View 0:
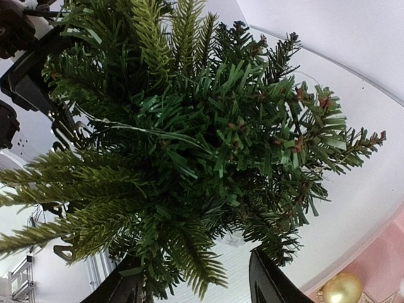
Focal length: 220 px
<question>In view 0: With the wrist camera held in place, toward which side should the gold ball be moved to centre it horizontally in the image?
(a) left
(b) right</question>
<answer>a</answer>
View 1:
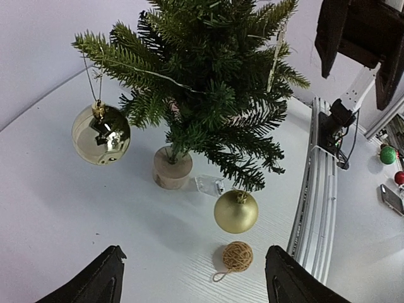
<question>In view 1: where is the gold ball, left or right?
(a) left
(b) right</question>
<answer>a</answer>
